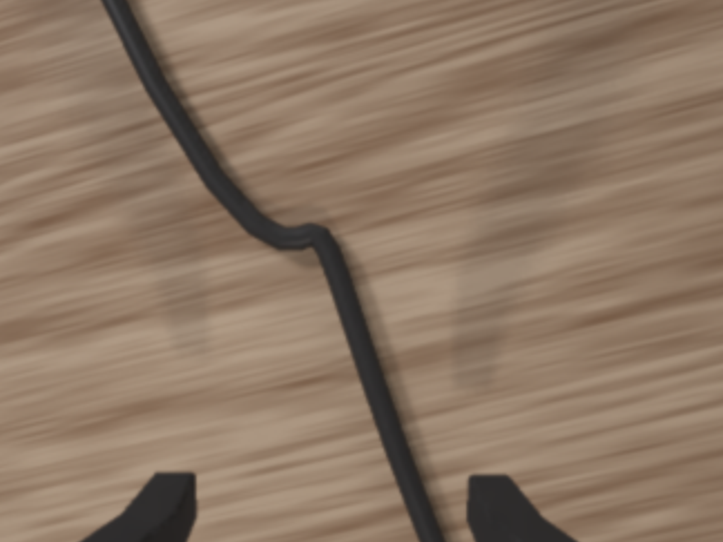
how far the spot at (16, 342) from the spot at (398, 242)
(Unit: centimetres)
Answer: 10.7 cm
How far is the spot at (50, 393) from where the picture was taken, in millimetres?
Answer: 193 mm
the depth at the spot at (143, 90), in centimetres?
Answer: 19.7 cm
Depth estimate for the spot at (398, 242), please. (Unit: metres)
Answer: 0.190 m
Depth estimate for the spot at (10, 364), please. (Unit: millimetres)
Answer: 194 mm
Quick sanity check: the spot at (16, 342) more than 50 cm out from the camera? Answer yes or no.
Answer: no
